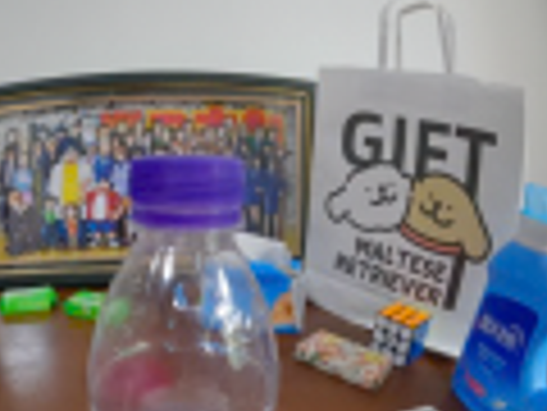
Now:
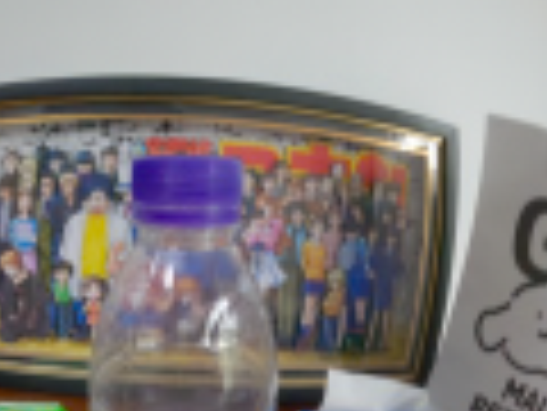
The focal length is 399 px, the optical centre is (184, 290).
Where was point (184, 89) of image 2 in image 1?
[121, 80]
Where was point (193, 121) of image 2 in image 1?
[129, 99]
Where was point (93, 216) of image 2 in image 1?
[68, 165]
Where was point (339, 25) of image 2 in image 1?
[232, 22]
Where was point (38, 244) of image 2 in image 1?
[33, 186]
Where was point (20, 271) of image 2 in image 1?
[22, 205]
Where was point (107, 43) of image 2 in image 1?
[71, 53]
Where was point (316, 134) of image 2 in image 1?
[212, 100]
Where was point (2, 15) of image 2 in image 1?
out of view
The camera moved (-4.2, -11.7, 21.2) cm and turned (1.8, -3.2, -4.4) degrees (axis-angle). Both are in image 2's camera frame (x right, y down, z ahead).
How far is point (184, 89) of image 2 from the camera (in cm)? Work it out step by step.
Match in image 1: (121, 80)
Lens distortion: too large to triangulate
Depth by eye ≈ 35.6 cm
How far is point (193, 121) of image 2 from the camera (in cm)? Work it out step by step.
Match in image 1: (129, 99)
Lens distortion: too large to triangulate
Depth by eye ≈ 38.6 cm
